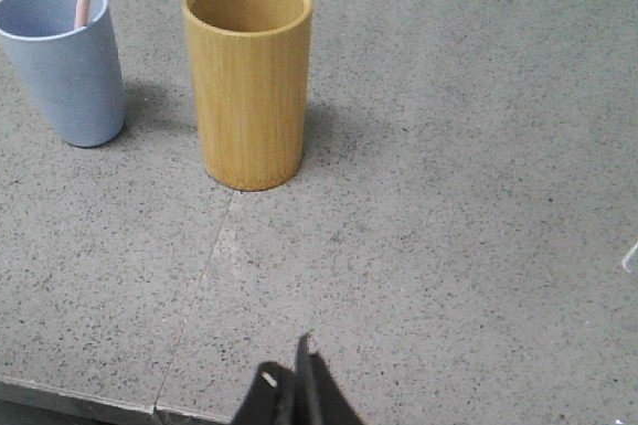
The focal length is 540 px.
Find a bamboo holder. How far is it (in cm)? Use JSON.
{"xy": [247, 44], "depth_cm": 31.6}
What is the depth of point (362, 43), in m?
0.538
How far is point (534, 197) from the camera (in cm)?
41.8
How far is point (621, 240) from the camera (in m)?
0.393
